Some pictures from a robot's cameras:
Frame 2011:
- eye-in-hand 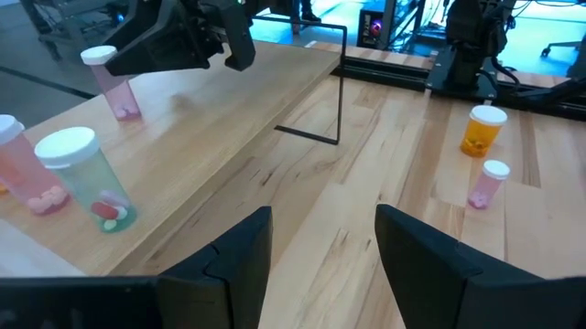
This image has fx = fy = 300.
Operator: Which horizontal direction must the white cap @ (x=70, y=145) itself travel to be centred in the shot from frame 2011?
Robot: right
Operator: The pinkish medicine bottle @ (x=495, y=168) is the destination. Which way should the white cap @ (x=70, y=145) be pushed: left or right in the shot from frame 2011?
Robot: right
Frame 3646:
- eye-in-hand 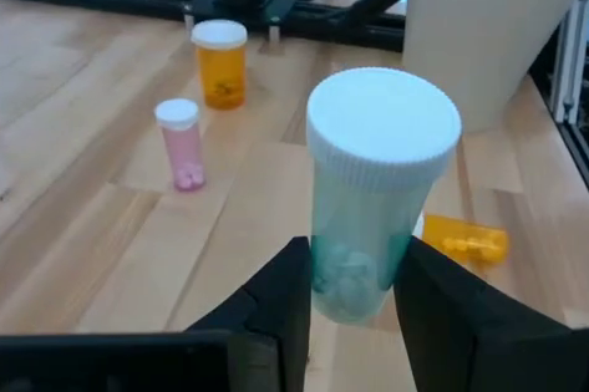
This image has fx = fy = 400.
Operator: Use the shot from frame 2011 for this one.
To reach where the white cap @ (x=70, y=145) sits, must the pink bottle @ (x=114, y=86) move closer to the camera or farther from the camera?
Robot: closer
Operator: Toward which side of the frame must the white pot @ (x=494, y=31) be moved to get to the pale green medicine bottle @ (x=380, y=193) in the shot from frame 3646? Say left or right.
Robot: left
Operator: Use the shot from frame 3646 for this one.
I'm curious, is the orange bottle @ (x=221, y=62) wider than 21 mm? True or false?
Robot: True.
